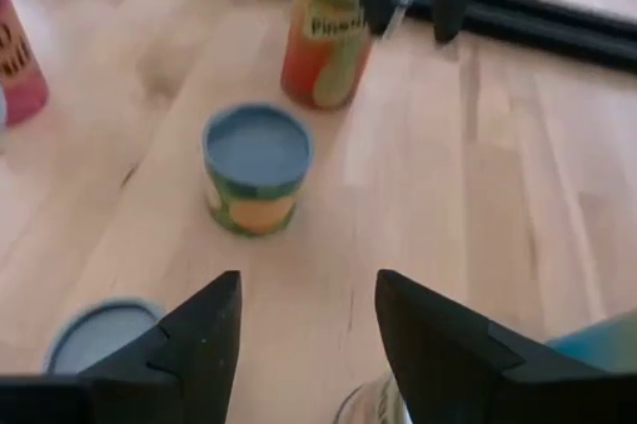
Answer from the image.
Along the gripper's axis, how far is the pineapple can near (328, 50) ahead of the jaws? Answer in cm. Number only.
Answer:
21.8
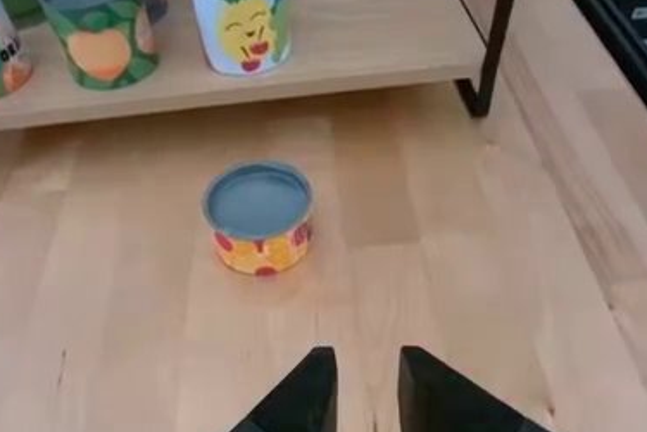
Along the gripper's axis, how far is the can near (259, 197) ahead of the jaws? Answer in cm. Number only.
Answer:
24.2
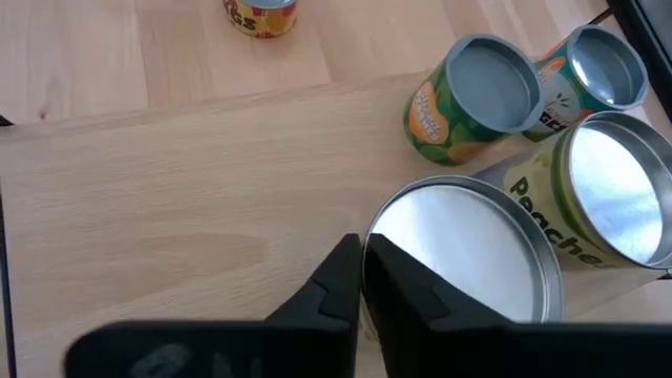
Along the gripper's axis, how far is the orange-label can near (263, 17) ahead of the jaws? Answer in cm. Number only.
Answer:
19.7
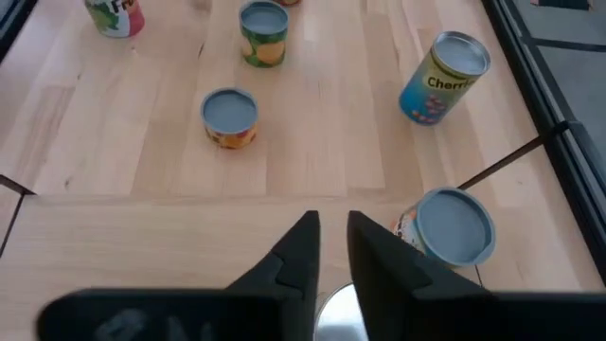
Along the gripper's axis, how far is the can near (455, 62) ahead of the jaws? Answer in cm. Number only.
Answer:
26.2
